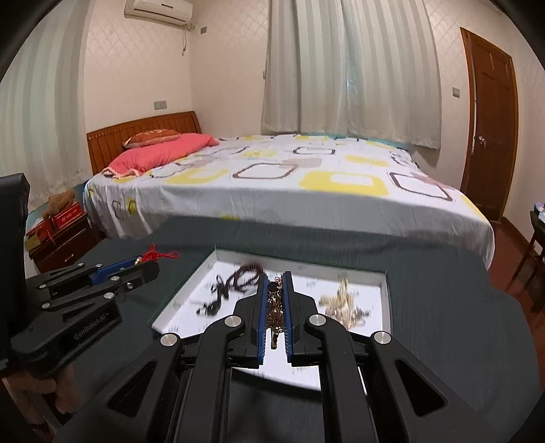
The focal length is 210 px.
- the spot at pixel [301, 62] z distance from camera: 1357 mm
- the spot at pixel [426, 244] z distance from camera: 431 mm
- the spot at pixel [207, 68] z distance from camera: 1674 mm
